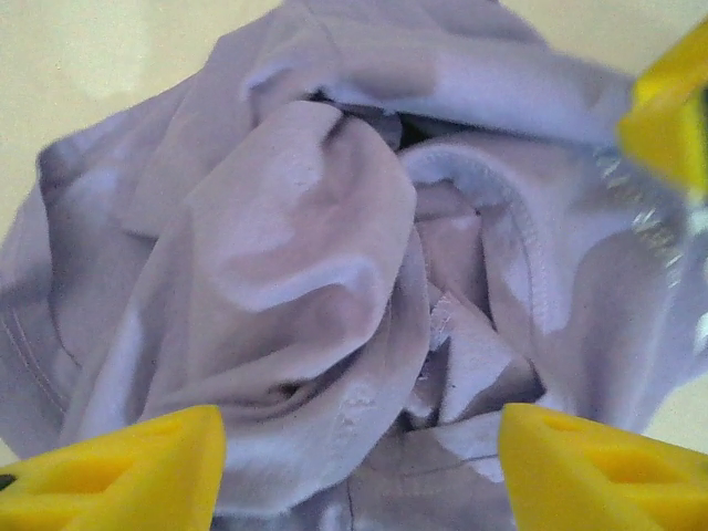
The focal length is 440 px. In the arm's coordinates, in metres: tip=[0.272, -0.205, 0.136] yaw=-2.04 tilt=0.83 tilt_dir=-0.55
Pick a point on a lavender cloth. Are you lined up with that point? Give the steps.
Lavender cloth: pixel (377, 231)
Going straight down, the gripper lands at: (351, 430)
Gap right in the picture ≈ 0.008 m
Gap up in the picture ≈ 0.059 m
Picture right, in the arm's axes = (cos(yaw), sin(yaw)) = (cos(-2.04), sin(-2.04)) = (-0.452, -0.892)
Picture up, in the arm's axes = (-sin(yaw), cos(yaw)) = (0.892, -0.452)
Move = gap right × picture right + gap up × picture up = 0.008 × (-0.452, -0.892) + 0.059 × (0.892, -0.452) = (0.049, -0.034) m
New position = tip + move = (0.272, -0.205) + (0.049, -0.034) = (0.321, -0.239) m
Length of the move = √(0.049² + (-0.034)²) = 0.060 m
Lined up (within 0.02 m)? 0.060 ≥ 0.02, so no
